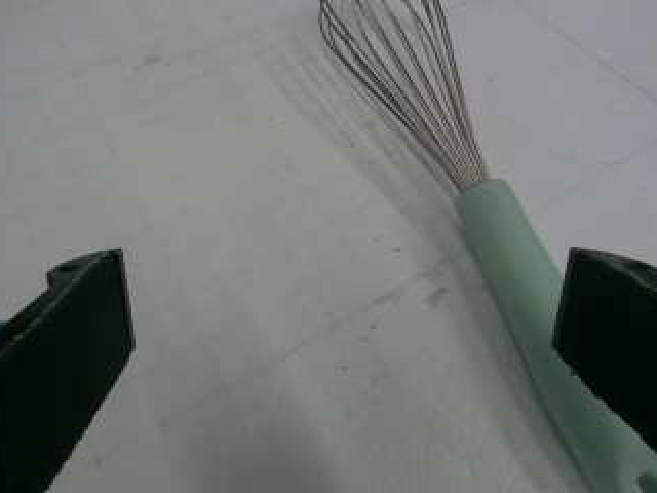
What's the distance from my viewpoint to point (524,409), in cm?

Roughly 15.4 cm from the viewpoint.

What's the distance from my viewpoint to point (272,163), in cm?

Roughly 20.5 cm from the viewpoint.

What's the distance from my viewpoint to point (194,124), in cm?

Roughly 21.6 cm from the viewpoint.

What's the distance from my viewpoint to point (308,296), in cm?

Roughly 17.2 cm from the viewpoint.

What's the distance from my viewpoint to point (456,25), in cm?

Roughly 26.0 cm from the viewpoint.

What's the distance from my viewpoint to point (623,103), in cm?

Roughly 22.9 cm from the viewpoint.

